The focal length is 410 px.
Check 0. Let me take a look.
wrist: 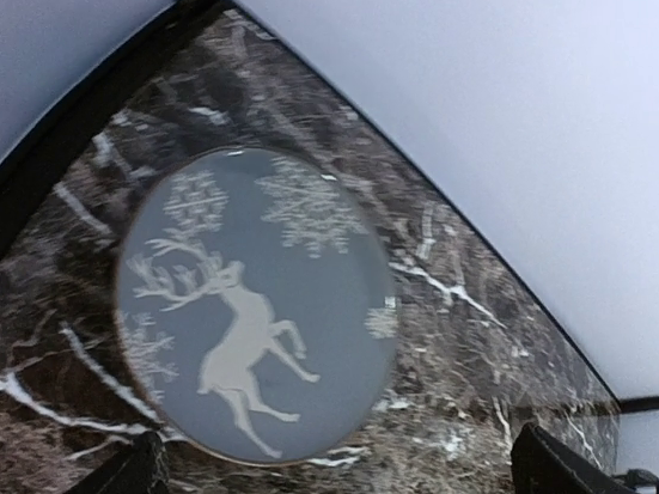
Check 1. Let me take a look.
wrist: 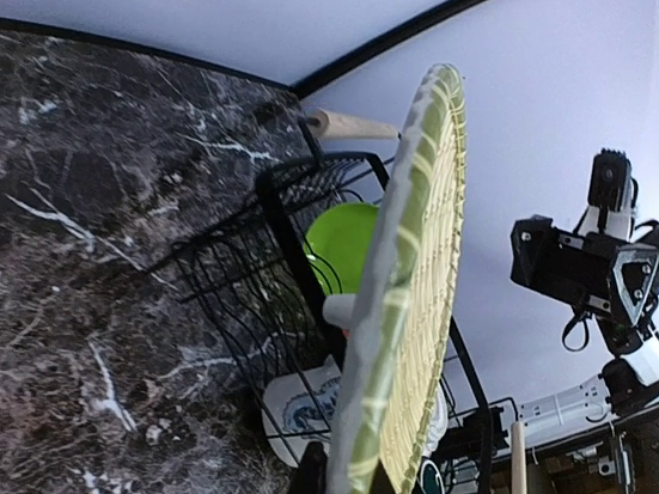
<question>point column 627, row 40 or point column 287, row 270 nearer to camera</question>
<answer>point column 287, row 270</answer>
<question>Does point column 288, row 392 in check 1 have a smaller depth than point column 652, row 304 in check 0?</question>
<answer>yes</answer>
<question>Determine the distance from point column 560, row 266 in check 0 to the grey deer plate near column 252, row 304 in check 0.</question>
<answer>0.446 meters</answer>
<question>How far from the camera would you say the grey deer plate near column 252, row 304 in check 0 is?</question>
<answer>0.260 meters</answer>
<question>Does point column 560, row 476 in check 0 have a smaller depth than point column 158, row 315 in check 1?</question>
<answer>yes</answer>
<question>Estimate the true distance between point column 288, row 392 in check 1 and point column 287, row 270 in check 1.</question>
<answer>0.168 meters</answer>
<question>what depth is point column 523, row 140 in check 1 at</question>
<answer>0.736 meters</answer>
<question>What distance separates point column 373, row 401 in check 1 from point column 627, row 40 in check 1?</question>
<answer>0.920 meters</answer>
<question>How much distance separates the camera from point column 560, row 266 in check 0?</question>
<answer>0.509 meters</answer>
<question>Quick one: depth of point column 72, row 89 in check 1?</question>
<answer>0.311 meters</answer>
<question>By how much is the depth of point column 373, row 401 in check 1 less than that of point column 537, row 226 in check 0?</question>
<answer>0.402 meters</answer>
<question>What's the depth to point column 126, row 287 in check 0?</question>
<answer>0.205 meters</answer>
